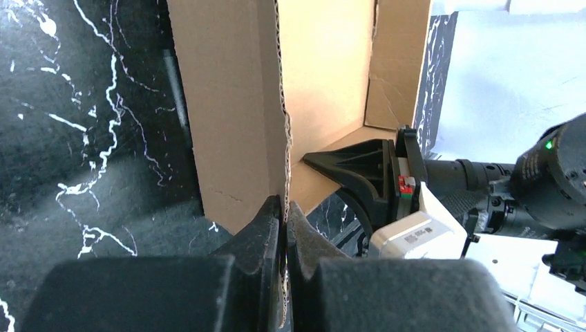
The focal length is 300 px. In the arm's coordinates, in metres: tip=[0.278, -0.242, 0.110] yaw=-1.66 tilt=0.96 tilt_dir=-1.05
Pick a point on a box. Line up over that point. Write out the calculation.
Box: pixel (294, 97)
Where the gripper would land: (247, 189)
Gap right in the picture ~ 0.116 m
Gap up in the picture ~ 0.030 m
Picture right, in the arm's axes = (cos(yaw), sin(yaw)) = (cos(-1.66), sin(-1.66)) = (-0.089, -0.996)
Picture up, in the arm's axes = (-sin(yaw), cos(yaw)) = (0.996, -0.089)
Move = gap right * picture right + gap up * picture up = 0.116 * (-0.089, -0.996) + 0.030 * (0.996, -0.089) = (0.020, -0.118) m
Goal = tip + move = (0.278, -0.242) + (0.020, -0.118) = (0.298, -0.360) m
Distance to move = sqrt(0.020**2 + (-0.118)**2) = 0.120 m
Lined up before the move (within 0.02 m)? 0.120 >= 0.02, so no
